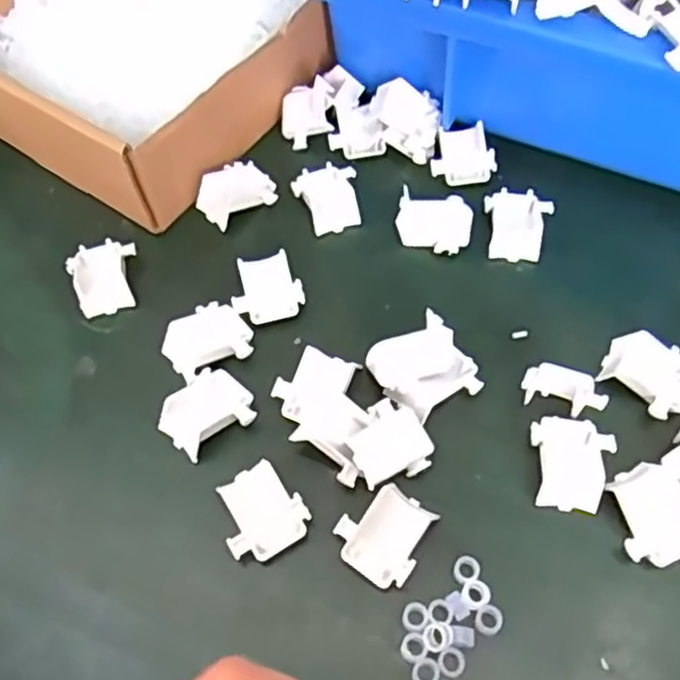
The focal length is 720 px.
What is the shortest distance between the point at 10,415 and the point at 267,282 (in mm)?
115

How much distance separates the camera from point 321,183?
13.14 inches

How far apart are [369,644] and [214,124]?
0.22 meters

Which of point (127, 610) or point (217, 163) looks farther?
point (217, 163)

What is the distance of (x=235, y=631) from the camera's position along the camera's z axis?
0.25 m

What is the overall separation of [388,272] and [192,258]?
0.09 m

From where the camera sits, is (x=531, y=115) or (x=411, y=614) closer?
(x=411, y=614)

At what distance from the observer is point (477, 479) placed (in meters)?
0.27

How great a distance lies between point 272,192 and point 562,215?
0.434ft

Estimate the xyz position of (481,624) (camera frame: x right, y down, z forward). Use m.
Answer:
(0.047, 0.095, 0.240)

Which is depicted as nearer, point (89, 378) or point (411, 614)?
point (411, 614)

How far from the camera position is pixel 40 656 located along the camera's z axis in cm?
23.8

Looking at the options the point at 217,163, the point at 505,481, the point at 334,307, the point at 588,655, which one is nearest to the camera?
the point at 588,655

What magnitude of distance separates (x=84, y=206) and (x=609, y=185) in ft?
0.80

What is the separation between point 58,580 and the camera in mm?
250

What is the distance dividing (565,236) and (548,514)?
12.6 centimetres

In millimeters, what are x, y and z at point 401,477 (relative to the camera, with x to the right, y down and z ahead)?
(23, 51, 267)

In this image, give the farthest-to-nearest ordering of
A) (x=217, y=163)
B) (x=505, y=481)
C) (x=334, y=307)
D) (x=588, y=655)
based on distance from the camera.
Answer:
1. (x=217, y=163)
2. (x=334, y=307)
3. (x=505, y=481)
4. (x=588, y=655)

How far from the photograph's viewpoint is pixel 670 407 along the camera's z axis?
0.896 feet

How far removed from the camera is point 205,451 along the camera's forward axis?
10.84 inches

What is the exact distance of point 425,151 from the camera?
0.34 meters

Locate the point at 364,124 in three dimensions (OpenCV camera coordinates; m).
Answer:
(0.012, -0.103, 0.346)

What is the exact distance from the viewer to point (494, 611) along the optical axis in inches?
9.52
